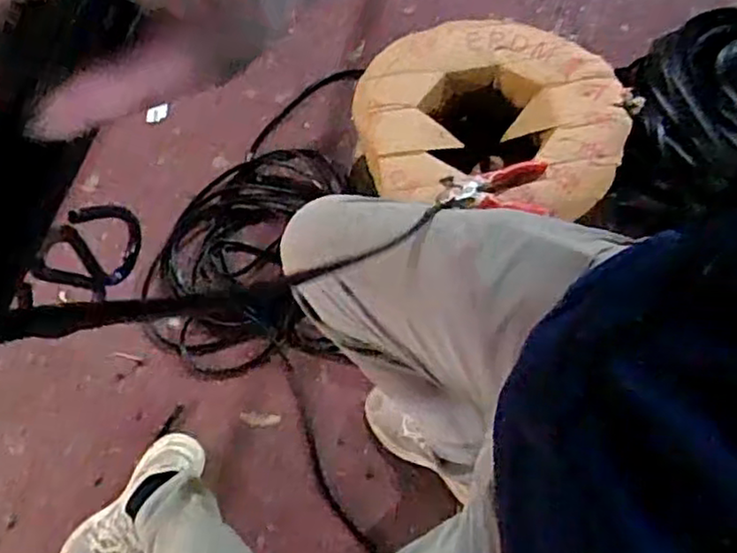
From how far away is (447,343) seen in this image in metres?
0.67

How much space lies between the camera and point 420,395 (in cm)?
85.8

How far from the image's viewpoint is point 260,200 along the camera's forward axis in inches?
53.07

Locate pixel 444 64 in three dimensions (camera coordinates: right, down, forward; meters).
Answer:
(0.137, -0.386, 1.259)

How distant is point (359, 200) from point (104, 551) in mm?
667

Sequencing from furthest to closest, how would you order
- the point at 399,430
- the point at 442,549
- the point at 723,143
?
the point at 723,143 → the point at 399,430 → the point at 442,549

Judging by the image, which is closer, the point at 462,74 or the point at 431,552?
the point at 431,552

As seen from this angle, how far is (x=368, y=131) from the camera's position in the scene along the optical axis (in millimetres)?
1270

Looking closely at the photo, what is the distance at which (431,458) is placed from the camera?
104.9 centimetres

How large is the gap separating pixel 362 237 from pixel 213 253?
64.2 cm

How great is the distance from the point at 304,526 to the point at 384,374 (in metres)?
0.41

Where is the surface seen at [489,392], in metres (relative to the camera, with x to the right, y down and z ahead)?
(0.116, 0.112, 0.667)

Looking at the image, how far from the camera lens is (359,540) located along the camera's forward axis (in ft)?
3.63

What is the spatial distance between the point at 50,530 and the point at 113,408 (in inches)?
8.37

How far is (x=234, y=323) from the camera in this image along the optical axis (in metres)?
1.23

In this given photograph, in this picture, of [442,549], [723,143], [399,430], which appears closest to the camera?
[442,549]

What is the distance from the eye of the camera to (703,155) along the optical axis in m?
1.24

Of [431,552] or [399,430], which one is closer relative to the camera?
[431,552]

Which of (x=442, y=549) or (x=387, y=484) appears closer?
(x=442, y=549)

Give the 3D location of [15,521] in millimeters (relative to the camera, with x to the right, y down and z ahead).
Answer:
(-573, 398, 1126)

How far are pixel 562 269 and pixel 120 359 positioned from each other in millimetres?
846

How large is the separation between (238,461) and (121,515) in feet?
0.67

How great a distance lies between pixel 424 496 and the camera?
3.702ft
